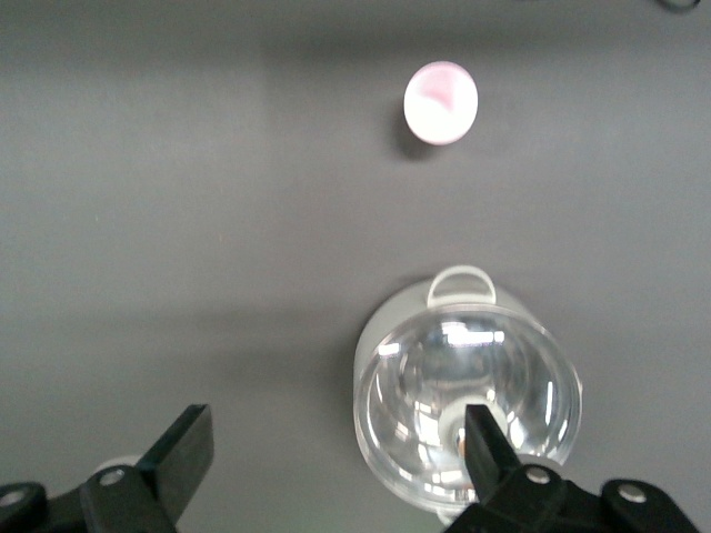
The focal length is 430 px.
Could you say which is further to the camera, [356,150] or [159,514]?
[356,150]

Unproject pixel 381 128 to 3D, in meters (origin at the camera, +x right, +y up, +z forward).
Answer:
(0.028, 0.173, 0.530)

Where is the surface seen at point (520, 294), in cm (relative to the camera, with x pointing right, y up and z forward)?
(21.3, -3.5, 56.5)

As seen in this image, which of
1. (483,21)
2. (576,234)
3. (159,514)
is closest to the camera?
(159,514)

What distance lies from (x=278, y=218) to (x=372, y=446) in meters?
0.297

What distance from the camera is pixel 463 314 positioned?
447mm

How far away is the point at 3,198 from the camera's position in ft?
1.820

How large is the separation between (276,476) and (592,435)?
45.6cm

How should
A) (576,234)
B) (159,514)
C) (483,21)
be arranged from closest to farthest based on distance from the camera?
(159,514) < (483,21) < (576,234)

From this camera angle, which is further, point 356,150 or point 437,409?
point 437,409

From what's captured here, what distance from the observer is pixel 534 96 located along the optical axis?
51.9 centimetres

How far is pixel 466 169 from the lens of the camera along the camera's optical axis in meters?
0.537

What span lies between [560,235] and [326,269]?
0.305m

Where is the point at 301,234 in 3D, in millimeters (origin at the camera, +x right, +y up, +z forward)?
(-74, 43, 556)

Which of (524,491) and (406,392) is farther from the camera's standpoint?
(406,392)

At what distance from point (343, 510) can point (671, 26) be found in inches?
30.08

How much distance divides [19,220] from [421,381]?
571mm

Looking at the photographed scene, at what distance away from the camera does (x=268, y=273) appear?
567 millimetres

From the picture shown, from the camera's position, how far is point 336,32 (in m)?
0.511

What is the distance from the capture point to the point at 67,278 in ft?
1.881

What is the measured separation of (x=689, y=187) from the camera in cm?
53.4

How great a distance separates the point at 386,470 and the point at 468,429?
0.361m

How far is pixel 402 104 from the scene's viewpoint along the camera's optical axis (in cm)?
52.5
